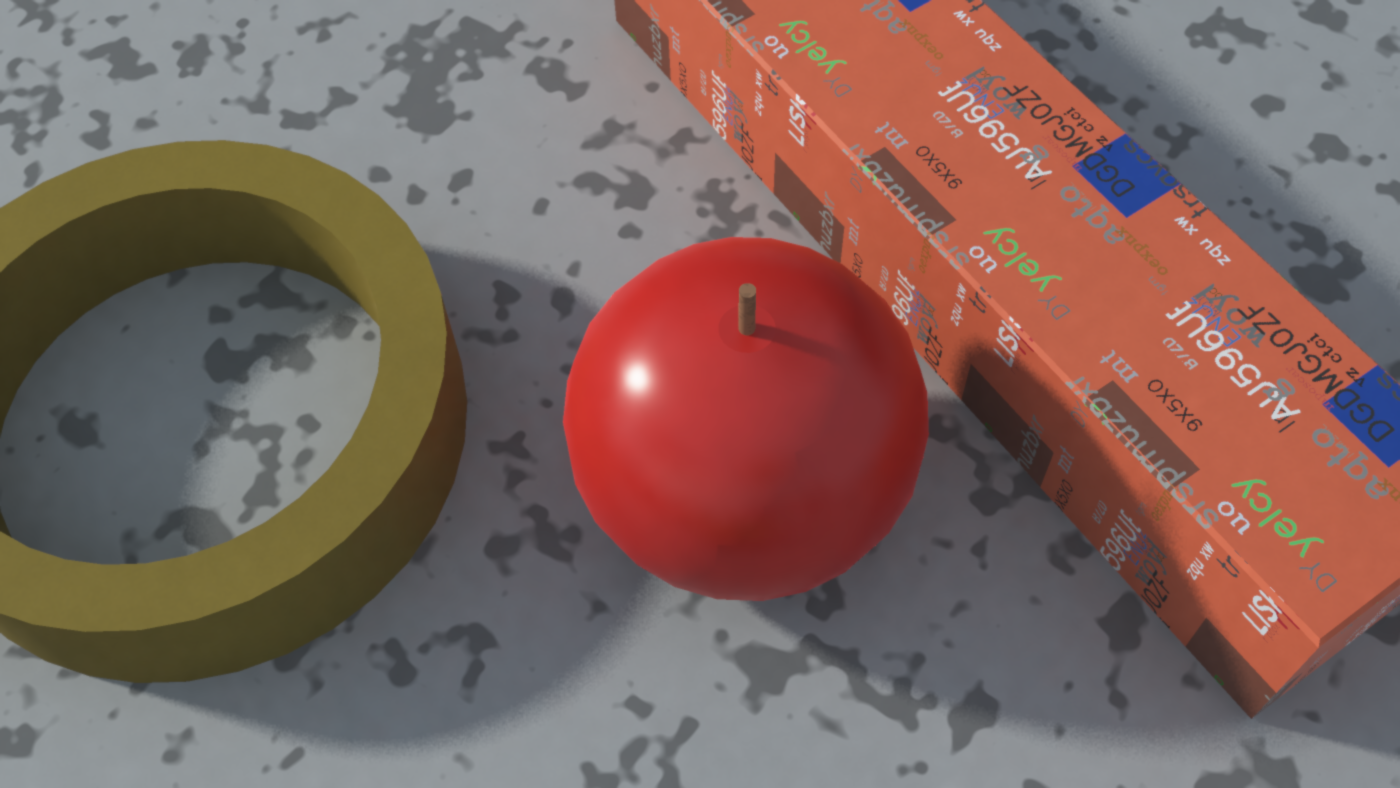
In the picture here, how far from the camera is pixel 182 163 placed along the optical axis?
28.4cm

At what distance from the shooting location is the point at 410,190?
31.0cm

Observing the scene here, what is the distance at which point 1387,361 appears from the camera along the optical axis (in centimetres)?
28.5

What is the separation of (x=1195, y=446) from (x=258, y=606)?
0.151 meters

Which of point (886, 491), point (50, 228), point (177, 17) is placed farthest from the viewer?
point (177, 17)

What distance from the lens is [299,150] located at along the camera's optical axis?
1.037ft

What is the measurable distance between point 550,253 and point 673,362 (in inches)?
3.29

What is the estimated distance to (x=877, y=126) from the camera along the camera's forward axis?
0.272 metres

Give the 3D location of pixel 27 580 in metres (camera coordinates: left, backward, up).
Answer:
(0.108, -0.242, -0.030)

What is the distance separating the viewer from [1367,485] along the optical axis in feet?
0.767

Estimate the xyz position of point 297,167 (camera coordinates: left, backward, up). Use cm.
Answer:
(7.5, -28.3, 4.2)

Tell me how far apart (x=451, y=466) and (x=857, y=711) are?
84mm

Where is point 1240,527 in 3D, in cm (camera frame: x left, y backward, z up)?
(-8.2, -23.1, -2.0)

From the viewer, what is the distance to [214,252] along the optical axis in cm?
29.9

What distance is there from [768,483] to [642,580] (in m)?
0.052

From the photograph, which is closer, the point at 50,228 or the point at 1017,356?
the point at 1017,356

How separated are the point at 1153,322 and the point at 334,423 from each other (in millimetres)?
148

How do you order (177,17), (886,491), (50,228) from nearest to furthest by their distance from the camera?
1. (886,491)
2. (50,228)
3. (177,17)

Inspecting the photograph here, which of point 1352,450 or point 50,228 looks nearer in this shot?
point 1352,450

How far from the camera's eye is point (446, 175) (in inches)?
12.28

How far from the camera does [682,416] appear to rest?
0.223 meters

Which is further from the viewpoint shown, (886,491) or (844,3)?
(844,3)

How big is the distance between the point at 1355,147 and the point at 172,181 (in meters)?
0.235
